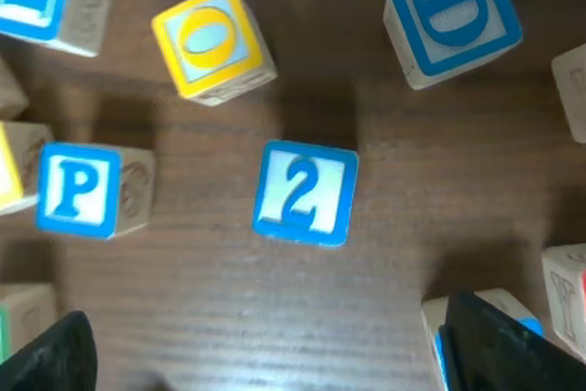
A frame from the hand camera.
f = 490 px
1. If the block at x=215, y=49 stays put and the cube at x=449, y=18 is nudged so they touch, which way is the cube at x=449, y=18 nudged, left or right, as the camera sees it?
left
2. Would a gripper entering from the right border of the photo reach the cube at x=449, y=18 sooner than one entering from the left border?
yes
